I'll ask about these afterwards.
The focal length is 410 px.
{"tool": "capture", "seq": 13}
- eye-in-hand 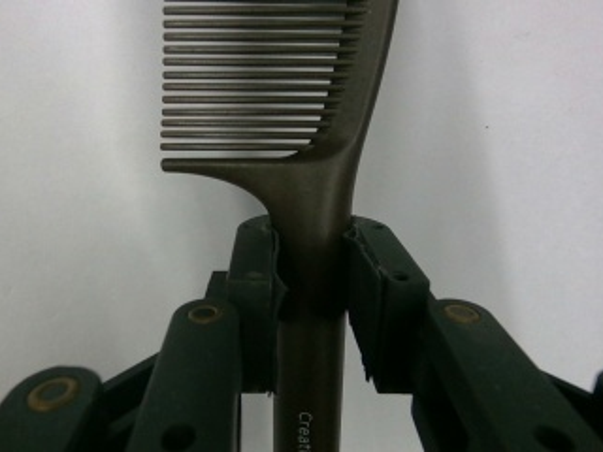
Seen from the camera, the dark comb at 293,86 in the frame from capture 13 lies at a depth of 3in.
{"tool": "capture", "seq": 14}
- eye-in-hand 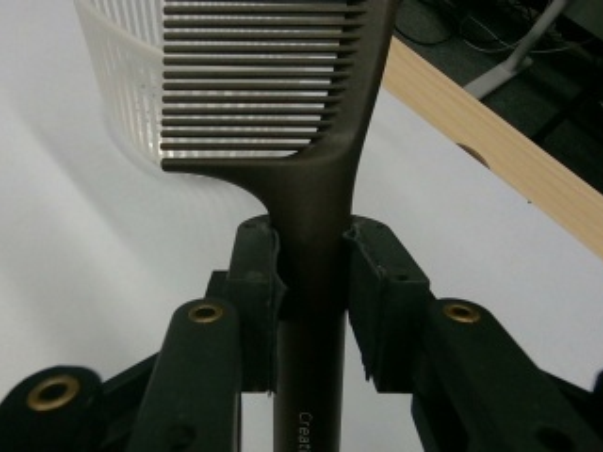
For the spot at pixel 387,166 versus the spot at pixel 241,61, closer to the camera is the spot at pixel 241,61.
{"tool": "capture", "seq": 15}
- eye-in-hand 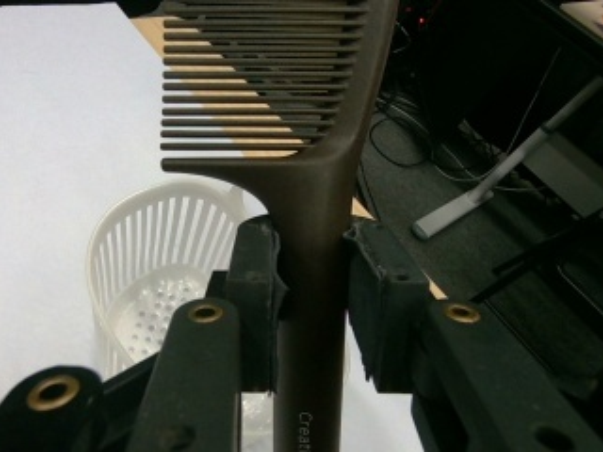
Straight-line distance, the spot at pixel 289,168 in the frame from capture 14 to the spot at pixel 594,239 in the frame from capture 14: 13in.
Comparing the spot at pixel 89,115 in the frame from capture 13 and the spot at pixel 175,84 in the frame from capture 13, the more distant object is the spot at pixel 89,115 in the frame from capture 13.
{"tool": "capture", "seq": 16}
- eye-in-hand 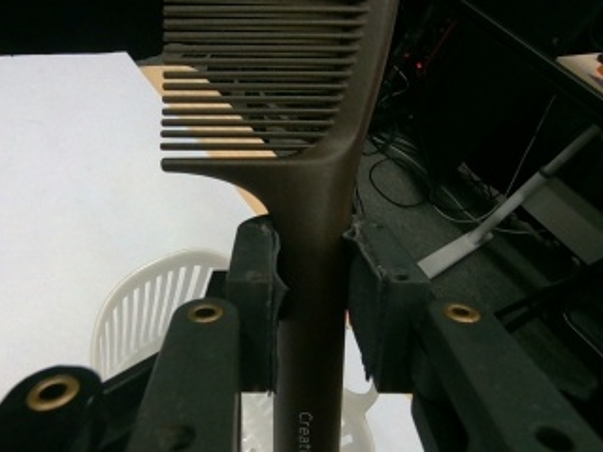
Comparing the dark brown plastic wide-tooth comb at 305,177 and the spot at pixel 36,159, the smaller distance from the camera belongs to the dark brown plastic wide-tooth comb at 305,177.
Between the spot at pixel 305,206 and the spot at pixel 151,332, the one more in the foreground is the spot at pixel 305,206.
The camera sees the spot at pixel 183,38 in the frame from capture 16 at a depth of 3in.
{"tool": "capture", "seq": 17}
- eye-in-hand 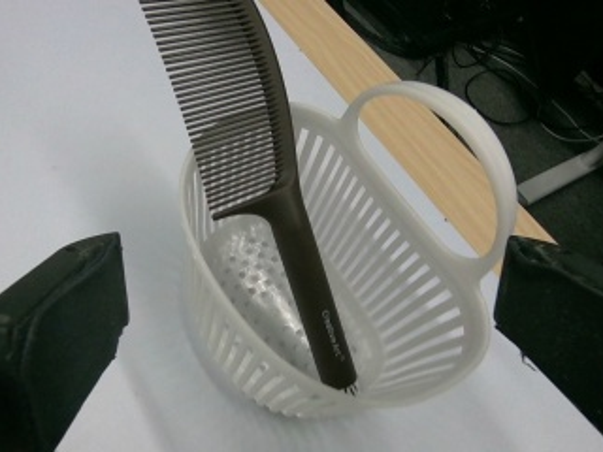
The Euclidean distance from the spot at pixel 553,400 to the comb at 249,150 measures 9in.
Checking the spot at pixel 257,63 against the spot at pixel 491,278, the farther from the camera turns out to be the spot at pixel 491,278.
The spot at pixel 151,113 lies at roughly 12in from the camera.
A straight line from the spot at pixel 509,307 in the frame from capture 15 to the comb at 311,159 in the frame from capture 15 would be 56in long.
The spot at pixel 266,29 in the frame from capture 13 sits 3in from the camera.
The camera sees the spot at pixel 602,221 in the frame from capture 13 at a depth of 6in.
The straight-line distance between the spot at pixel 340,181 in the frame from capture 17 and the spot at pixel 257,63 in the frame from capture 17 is 3in.
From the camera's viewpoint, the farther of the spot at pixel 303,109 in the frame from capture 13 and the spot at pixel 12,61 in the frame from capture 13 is the spot at pixel 12,61 in the frame from capture 13.
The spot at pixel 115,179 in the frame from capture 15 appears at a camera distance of 13in.
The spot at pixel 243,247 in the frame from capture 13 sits 3in from the camera.
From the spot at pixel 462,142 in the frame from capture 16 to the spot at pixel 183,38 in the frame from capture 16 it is 59in.
